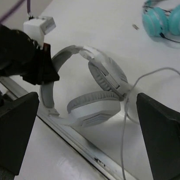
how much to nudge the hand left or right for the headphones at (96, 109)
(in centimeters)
1.1 centimetres to the right
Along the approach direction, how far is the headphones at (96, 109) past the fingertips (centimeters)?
7.8 centimetres
